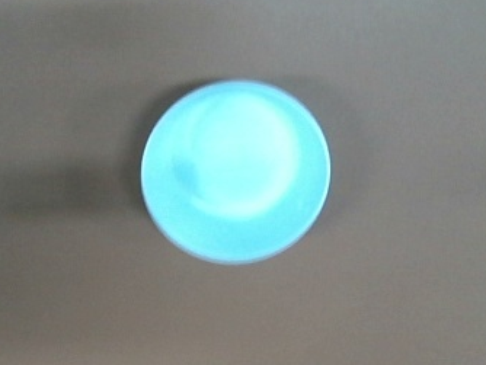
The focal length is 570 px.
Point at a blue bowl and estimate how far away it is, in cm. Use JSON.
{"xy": [234, 170], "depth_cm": 39.6}
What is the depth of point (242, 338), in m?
0.46
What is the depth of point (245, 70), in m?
0.37
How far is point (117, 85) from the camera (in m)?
0.38
